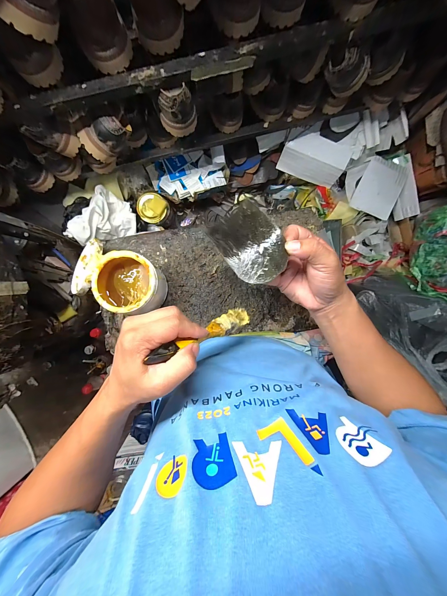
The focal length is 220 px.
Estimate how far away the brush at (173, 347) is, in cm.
26.9
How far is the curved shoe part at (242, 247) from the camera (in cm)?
28.1
